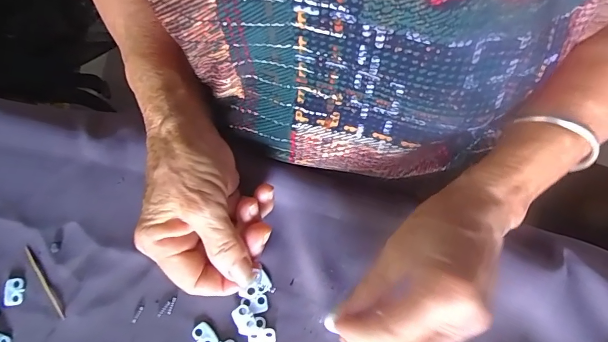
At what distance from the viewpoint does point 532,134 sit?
0.25 m

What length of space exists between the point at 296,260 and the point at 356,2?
7.19 inches

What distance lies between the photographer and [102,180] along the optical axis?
309 mm

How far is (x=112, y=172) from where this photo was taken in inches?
12.18

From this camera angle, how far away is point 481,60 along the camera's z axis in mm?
196

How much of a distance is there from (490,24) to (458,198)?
0.10m

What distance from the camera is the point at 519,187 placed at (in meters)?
0.24

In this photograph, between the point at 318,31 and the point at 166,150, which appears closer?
the point at 318,31

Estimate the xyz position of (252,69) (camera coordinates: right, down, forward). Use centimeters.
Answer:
(-3.2, -6.2, 24.6)

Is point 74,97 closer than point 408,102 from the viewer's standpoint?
No

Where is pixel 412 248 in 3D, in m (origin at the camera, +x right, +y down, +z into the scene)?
(0.063, 0.045, 0.232)

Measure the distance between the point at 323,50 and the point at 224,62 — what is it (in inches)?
2.40

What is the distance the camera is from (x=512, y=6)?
174 mm

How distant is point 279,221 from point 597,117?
0.713 ft

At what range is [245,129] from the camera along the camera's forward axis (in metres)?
0.28

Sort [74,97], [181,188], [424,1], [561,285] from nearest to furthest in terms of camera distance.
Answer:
[424,1] < [181,188] < [561,285] < [74,97]

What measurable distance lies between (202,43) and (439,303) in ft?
0.62

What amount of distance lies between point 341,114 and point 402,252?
0.299 ft

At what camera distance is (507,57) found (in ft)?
0.65

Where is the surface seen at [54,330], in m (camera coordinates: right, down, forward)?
(-0.173, 0.111, 0.278)

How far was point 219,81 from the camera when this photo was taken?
0.834 ft

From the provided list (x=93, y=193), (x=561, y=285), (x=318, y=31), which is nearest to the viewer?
(x=318, y=31)

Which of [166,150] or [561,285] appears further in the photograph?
[561,285]
